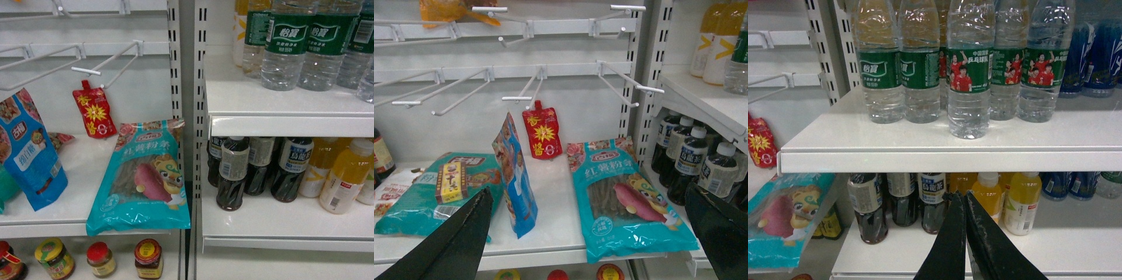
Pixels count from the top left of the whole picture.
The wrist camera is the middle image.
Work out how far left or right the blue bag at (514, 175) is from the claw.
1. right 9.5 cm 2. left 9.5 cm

2

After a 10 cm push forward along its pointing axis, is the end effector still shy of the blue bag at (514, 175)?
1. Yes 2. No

1

